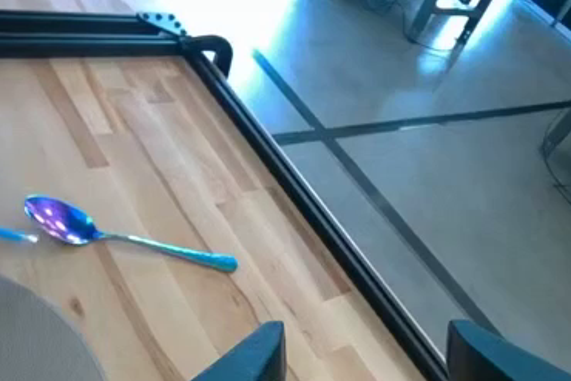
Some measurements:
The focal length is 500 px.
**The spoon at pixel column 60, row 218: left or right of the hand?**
Left, no doubt.

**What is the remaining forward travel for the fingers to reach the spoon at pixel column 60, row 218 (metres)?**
About 0.351 meters along the axis.

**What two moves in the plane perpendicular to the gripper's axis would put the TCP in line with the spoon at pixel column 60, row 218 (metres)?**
The gripper should go 0.261 meters to the left and 0.070 meters down.

